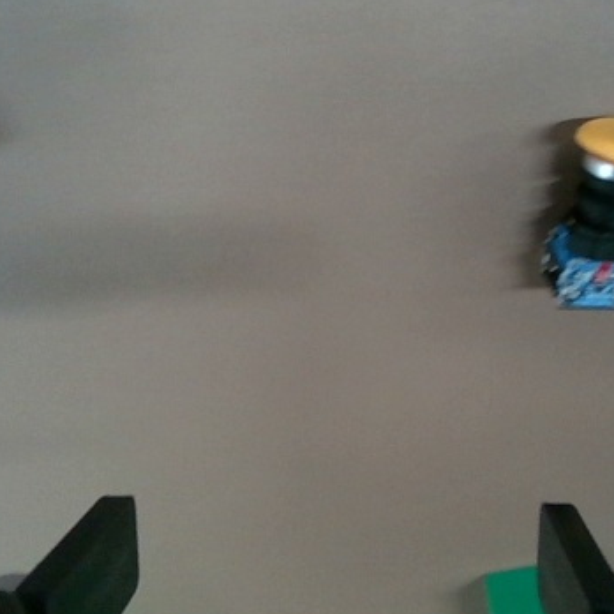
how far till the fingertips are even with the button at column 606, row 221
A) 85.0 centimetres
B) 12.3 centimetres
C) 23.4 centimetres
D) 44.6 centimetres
B
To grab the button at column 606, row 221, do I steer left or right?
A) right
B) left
A
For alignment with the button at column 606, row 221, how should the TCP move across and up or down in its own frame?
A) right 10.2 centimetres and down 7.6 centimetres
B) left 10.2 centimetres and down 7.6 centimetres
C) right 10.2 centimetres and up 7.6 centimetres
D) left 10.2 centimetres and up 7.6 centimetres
C
